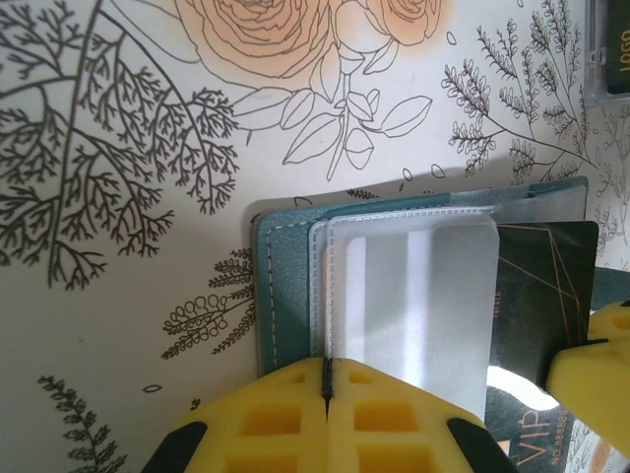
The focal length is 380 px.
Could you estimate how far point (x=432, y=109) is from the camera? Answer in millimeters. Point (x=432, y=109) sits about 108 mm away.
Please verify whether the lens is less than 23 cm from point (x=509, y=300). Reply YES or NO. YES
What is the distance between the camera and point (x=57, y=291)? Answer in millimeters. The camera is 63 mm from point (x=57, y=291).
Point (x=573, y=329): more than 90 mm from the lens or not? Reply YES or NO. YES
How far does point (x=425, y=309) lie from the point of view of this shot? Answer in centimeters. Close to 10.4 cm.
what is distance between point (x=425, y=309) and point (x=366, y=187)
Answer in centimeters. That's roughly 3.7 cm.
